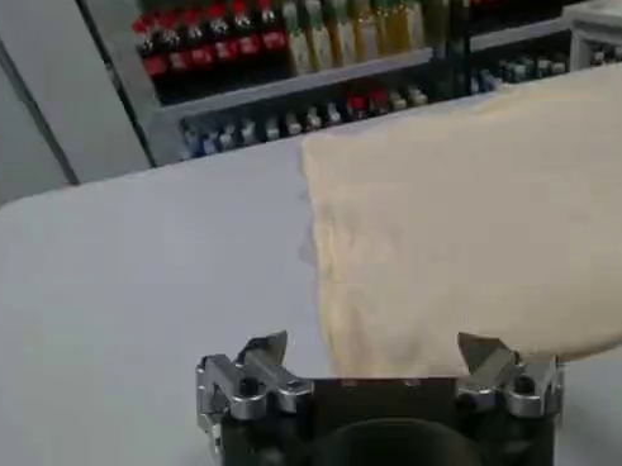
the spot at <418, 50> compared to the spot at <604, 39>, nearer ... The spot at <604, 39>
the spot at <611, 447> camera distance ... 178 millimetres
depth of the spot at <426, 132> ... 532 millimetres
